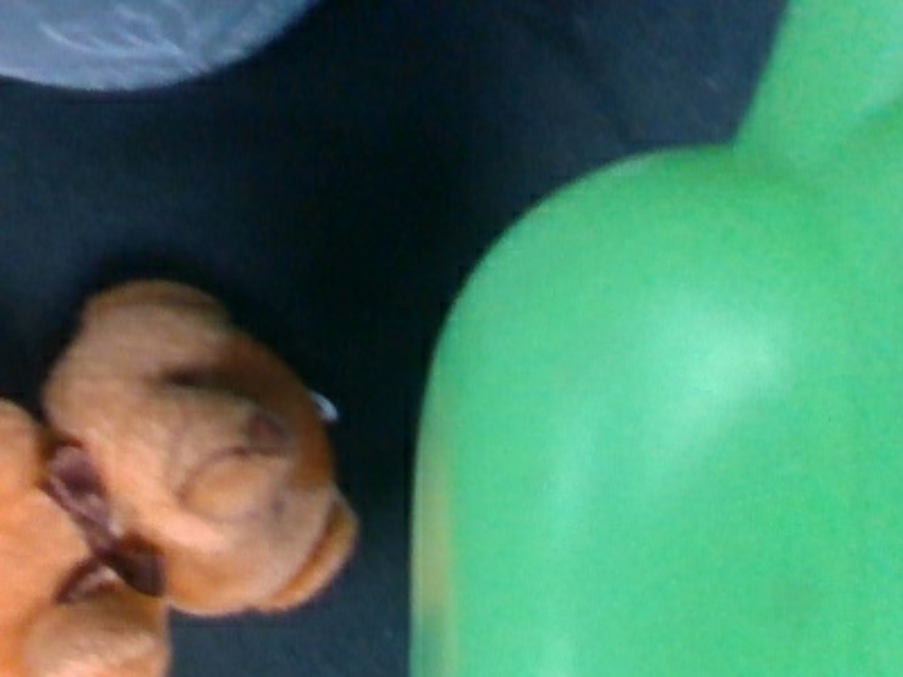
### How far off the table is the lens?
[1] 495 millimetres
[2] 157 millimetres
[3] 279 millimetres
[3] 279 millimetres

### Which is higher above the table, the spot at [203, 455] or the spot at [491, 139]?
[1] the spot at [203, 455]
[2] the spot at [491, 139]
[1] the spot at [203, 455]

